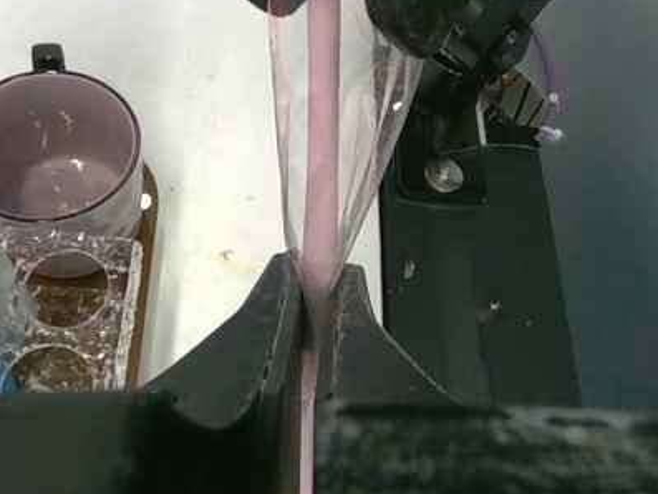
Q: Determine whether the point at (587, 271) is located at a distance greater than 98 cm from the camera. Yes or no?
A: No
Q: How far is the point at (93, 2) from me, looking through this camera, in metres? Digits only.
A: 0.499
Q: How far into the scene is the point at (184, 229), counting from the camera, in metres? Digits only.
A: 0.437
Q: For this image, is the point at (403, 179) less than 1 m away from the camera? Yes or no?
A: Yes
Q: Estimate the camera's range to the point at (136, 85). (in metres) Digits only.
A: 0.476
